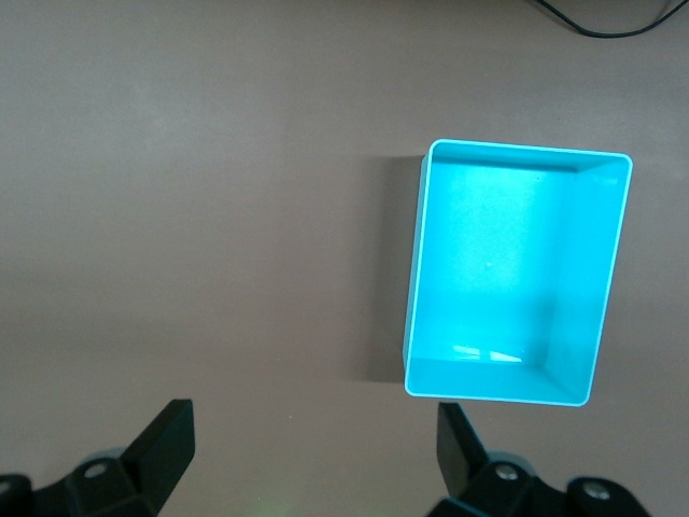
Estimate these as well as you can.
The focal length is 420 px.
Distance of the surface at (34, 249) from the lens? 61.0 centimeters
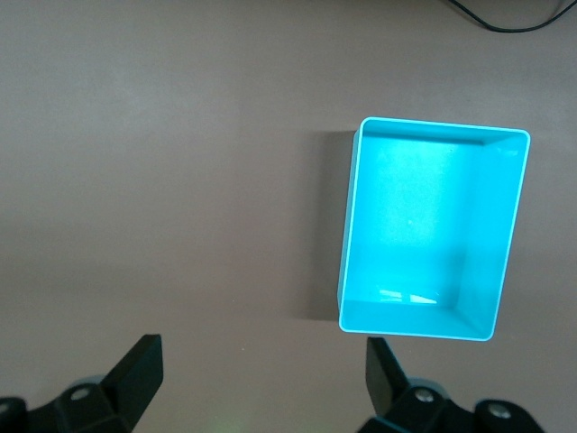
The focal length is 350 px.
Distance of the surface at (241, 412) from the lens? 68.0 centimeters
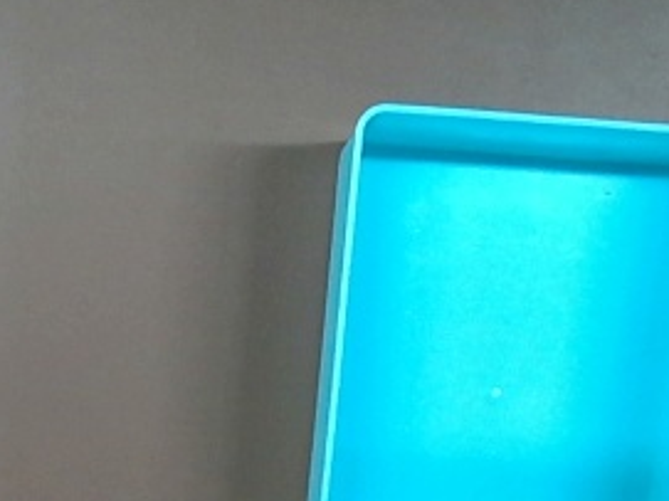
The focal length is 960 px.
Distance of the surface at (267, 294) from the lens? 60.4 centimeters
